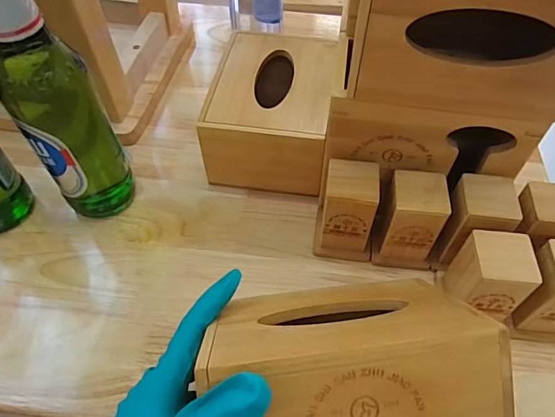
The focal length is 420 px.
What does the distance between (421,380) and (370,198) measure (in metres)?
0.162

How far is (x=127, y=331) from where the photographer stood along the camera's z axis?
36.5 centimetres

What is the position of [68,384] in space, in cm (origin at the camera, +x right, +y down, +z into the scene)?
(-16.6, 13.9, 34.2)

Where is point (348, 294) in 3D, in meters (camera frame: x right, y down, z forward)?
(0.050, 0.061, 0.297)

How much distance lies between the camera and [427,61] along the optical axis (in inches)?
11.19

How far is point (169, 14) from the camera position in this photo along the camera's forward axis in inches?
22.46

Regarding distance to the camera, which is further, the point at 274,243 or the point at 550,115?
the point at 274,243

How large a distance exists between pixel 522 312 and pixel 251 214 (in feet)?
0.862

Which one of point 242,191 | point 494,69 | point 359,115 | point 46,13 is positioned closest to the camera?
point 494,69

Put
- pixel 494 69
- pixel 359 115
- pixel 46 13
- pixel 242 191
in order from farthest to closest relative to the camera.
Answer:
pixel 242 191, pixel 46 13, pixel 359 115, pixel 494 69

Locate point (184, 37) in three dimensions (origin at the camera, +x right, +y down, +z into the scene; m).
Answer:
(-0.130, -0.240, 0.602)

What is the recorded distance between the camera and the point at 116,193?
419mm

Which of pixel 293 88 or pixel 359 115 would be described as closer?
pixel 359 115

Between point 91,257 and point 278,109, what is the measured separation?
22.5cm

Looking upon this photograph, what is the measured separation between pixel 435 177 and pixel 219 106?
8.16 inches

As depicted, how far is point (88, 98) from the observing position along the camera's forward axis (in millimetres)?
343

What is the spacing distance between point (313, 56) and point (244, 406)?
363mm

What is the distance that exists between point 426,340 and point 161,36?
514 millimetres

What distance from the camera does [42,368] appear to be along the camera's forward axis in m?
0.350

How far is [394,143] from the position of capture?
35.2cm

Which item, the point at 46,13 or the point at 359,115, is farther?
the point at 46,13

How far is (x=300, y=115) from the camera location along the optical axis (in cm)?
39.9

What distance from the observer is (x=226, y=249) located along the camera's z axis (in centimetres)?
41.1
